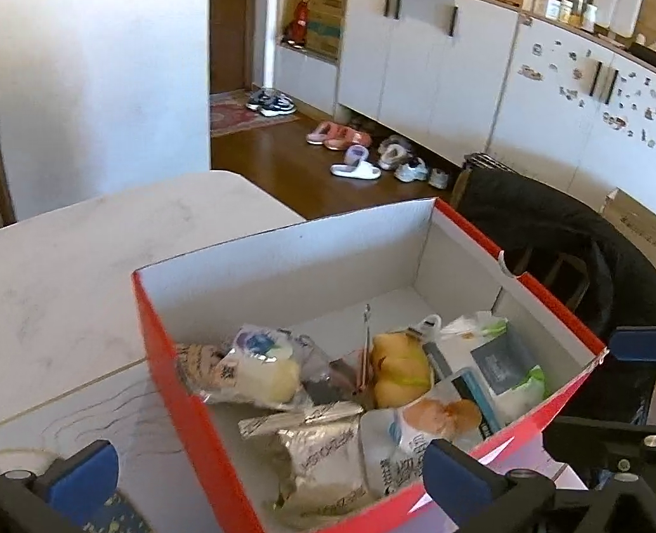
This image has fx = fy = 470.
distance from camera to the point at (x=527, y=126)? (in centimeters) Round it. about 181 cm
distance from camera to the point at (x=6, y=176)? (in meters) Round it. about 1.01 m
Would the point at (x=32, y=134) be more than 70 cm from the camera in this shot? yes
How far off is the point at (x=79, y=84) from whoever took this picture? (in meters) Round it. about 1.03 m
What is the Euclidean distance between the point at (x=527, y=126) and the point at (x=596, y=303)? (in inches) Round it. about 57 in
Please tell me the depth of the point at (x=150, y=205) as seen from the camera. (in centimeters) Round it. about 57 cm
